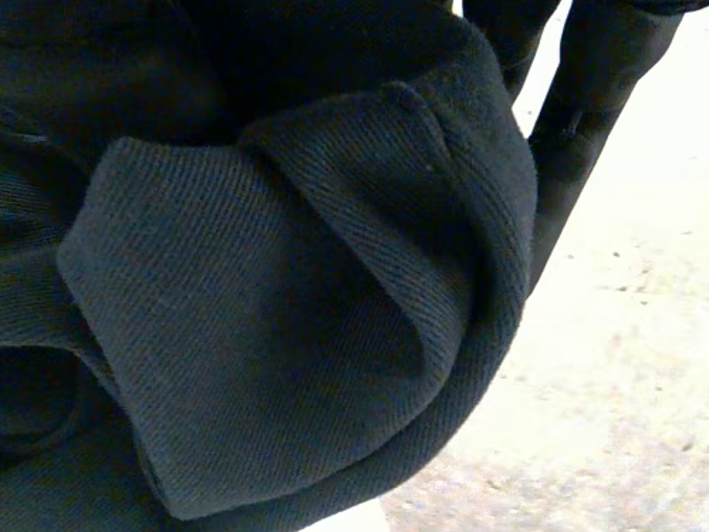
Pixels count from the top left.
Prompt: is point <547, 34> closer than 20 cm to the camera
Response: no

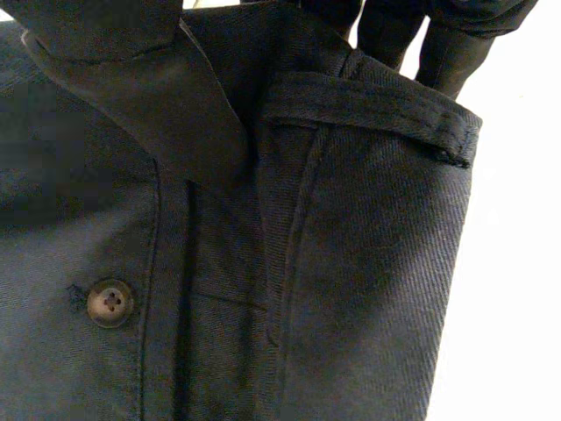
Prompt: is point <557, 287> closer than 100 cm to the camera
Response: yes

